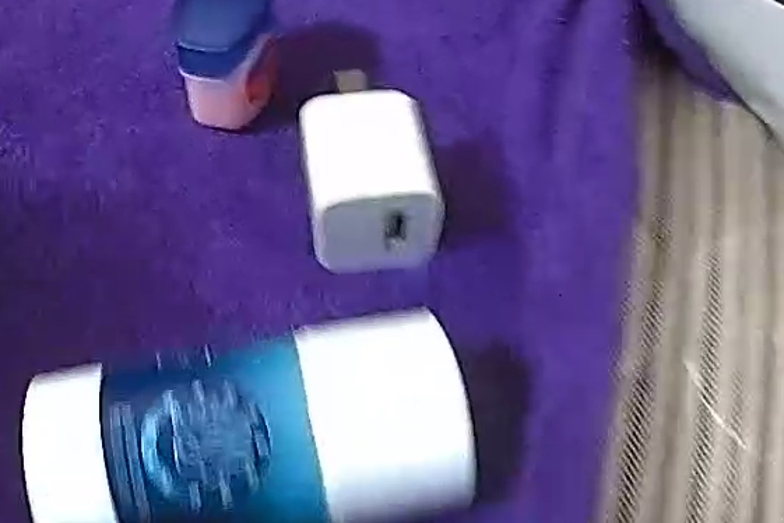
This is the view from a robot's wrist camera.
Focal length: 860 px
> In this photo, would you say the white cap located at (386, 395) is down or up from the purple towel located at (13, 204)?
down
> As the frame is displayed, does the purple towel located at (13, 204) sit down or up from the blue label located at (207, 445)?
up
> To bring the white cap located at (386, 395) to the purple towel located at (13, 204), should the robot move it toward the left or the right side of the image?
left
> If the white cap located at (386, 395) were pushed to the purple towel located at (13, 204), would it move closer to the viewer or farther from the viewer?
farther
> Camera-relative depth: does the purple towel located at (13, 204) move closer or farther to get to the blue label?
closer
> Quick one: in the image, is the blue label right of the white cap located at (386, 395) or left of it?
left
